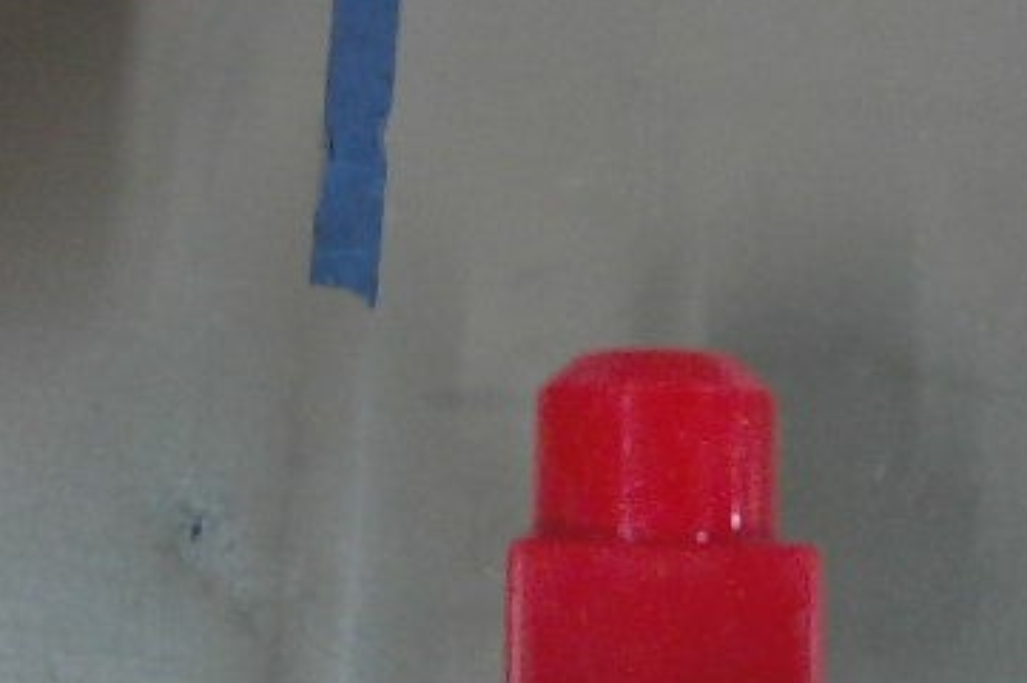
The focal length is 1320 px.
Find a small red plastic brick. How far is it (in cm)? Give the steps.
Location: (661, 607)
Edge pixels: (510, 644), (820, 644)
Apparent span = 820 - 510 = 310 px
Real span ≈ 3.1 cm
Distance from the camera = focal length * real span / apparent span = 1320 * 3.1 / 310 = 13.2 cm
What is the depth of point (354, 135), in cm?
20.1
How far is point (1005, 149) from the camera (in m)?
0.203
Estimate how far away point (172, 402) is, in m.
0.196
